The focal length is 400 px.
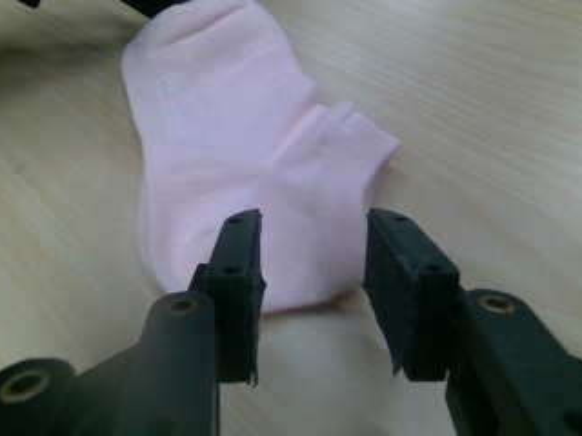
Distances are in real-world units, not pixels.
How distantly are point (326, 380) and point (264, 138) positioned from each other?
0.277ft

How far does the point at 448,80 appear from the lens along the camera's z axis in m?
0.190

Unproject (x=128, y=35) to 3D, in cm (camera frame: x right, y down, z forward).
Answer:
(-9.4, -10.6, 22.5)

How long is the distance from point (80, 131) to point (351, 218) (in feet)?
0.456

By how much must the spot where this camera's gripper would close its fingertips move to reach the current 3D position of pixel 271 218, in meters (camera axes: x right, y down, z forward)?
(-0.012, -0.006, 0.011)

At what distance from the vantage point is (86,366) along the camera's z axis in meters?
0.118

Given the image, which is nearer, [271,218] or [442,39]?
[271,218]

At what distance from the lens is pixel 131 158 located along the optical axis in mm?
168

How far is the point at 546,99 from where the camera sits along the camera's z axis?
180 millimetres

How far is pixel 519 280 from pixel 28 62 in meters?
0.260

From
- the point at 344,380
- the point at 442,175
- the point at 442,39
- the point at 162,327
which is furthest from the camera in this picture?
the point at 442,39

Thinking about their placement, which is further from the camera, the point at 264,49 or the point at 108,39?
the point at 108,39

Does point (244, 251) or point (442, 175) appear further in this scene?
point (442, 175)

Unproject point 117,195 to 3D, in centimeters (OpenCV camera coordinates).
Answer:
(-7.0, -0.9, 15.7)

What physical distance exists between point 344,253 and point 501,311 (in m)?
0.052

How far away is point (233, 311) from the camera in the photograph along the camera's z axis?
7.2 cm

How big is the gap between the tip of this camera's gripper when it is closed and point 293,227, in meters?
0.009

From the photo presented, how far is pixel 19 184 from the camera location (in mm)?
163

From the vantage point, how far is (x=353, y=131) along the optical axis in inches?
5.24

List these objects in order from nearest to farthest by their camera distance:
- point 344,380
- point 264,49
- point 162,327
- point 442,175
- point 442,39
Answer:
1. point 162,327
2. point 344,380
3. point 442,175
4. point 264,49
5. point 442,39

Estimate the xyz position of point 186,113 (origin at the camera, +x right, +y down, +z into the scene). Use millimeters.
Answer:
(-46, -46, 172)

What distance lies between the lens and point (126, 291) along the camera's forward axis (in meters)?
0.133

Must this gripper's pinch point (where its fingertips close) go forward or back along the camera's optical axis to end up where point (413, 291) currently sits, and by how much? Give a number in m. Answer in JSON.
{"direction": "back", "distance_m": 0.042}

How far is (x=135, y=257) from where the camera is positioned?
5.47 inches

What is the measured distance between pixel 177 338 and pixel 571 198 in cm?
15.2

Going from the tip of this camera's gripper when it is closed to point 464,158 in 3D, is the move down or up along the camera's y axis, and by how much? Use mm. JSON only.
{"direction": "up", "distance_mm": 30}

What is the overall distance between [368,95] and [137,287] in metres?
0.131
